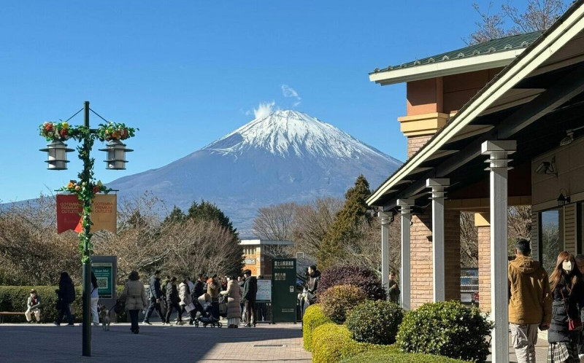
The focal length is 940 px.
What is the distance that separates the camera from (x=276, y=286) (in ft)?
105

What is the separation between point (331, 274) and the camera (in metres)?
19.8

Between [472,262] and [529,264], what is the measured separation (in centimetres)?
3543

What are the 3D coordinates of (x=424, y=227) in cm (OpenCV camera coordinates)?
(325, 114, 2297)

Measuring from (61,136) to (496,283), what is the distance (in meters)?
10.6

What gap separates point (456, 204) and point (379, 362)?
14.5 meters

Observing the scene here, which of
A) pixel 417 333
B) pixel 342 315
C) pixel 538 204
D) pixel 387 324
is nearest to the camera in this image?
pixel 417 333

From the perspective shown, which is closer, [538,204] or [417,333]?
[417,333]

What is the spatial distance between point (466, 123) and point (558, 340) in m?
3.26

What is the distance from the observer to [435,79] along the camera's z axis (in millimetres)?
22375

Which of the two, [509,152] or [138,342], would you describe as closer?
[509,152]

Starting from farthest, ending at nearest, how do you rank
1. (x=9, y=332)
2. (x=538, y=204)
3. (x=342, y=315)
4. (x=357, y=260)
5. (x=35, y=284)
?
(x=357, y=260) → (x=35, y=284) → (x=9, y=332) → (x=538, y=204) → (x=342, y=315)

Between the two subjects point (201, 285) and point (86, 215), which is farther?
point (201, 285)

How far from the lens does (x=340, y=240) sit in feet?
246

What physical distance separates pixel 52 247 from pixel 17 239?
151 cm

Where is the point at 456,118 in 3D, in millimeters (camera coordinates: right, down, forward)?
(1861, -714, 10578)

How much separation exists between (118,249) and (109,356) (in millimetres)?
36474

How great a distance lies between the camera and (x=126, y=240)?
55.1 metres

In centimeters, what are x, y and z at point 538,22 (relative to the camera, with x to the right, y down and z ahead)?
(974, -628, 3700)

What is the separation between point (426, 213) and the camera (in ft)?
75.7

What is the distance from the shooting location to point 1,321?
3275 cm

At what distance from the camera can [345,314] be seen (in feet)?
52.6

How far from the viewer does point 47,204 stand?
59781 millimetres
